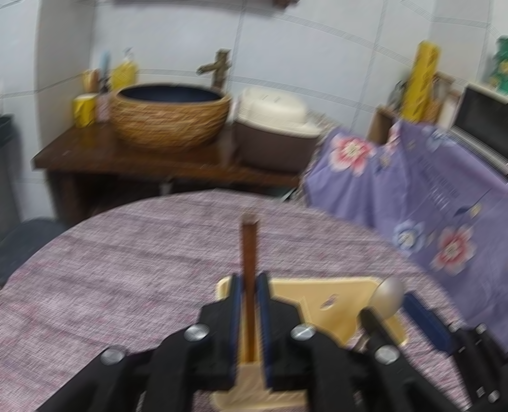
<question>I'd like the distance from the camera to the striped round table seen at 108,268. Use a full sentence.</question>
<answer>The striped round table seen at 108,268 lies at roughly 13.7 inches from the camera.</answer>
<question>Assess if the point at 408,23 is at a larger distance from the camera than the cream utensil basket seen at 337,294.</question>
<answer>Yes</answer>
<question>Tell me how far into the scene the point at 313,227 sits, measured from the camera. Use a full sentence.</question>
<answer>The camera sees the point at 313,227 at a depth of 20.7 inches.</answer>
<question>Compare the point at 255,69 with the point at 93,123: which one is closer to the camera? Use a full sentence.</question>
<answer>For the point at 255,69 versus the point at 93,123, closer to the camera is the point at 93,123.</answer>
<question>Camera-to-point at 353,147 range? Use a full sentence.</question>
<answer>The picture puts the point at 353,147 at a depth of 28.9 inches.</answer>
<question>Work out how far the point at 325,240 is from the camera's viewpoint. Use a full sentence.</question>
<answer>The depth of the point at 325,240 is 19.6 inches.</answer>
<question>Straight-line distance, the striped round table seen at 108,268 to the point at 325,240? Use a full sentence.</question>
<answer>A straight line from the striped round table seen at 108,268 to the point at 325,240 would be 15.0 inches long.</answer>
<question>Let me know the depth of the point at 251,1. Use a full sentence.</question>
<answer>Along the camera's viewing axis, the point at 251,1 is 32.0 inches out.</answer>
